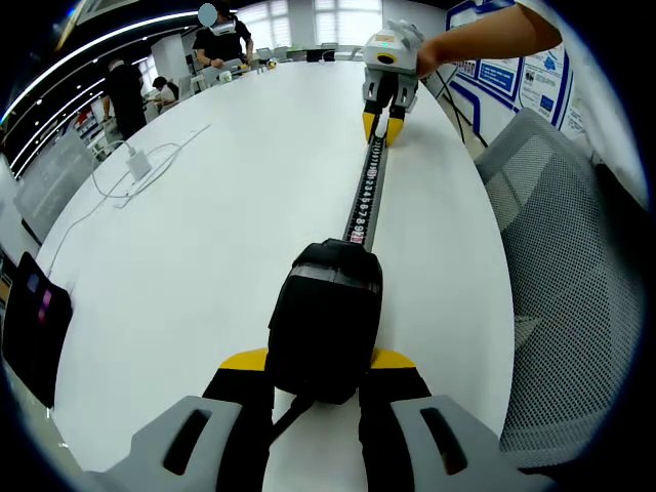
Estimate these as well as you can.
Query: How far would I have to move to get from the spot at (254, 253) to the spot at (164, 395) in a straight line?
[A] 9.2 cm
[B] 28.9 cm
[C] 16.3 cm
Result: C
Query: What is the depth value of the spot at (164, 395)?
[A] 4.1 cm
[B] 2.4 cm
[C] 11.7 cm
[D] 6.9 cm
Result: C
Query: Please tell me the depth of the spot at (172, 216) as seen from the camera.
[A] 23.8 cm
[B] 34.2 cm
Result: A
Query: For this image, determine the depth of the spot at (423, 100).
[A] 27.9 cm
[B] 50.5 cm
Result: B
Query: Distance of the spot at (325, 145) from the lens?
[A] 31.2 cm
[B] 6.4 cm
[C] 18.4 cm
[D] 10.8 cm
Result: A
